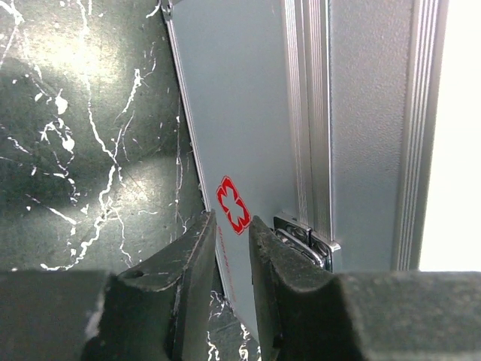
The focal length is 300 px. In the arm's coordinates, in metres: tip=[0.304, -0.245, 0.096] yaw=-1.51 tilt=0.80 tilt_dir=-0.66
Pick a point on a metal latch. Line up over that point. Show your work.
Metal latch: at (323, 252)
Spot straight below the gripper: (172, 182)
Error right in the picture ≈ 0.012 m
Error up in the picture ≈ 0.001 m
Picture right, in the arm's axes = (cos(yaw), sin(yaw)) = (cos(-1.51), sin(-1.51)) = (0.061, -0.998)
Picture up, in the arm's axes = (-sin(yaw), cos(yaw)) = (0.998, 0.061)
Move = error right * picture right + error up * picture up = 0.012 * (0.061, -0.998) + 0.001 * (0.998, 0.061) = (0.002, -0.012) m
Goal = tip + move = (0.304, -0.245) + (0.002, -0.012) = (0.306, -0.257) m
Length of the move = sqrt(0.002^2 + (-0.012)^2) = 0.012 m
Lined up before the move (within 0.02 m)? 0.012 < 0.02, so yes
